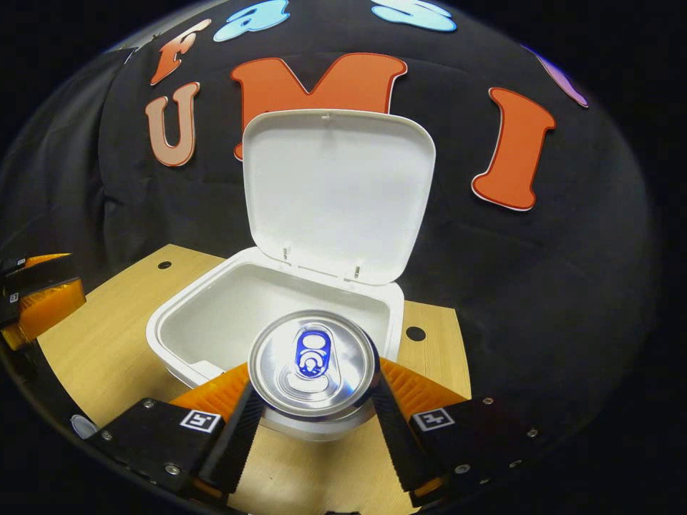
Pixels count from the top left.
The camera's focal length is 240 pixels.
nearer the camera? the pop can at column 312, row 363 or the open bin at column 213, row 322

The pop can.

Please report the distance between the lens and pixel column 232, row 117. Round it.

Approximately 14 inches.

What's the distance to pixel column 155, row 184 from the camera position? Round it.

Approximately 21 inches.

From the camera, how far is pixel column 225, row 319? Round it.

Approximately 9 inches.

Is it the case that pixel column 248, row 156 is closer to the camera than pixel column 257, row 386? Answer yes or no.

No.

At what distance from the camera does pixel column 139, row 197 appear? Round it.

Approximately 21 inches.

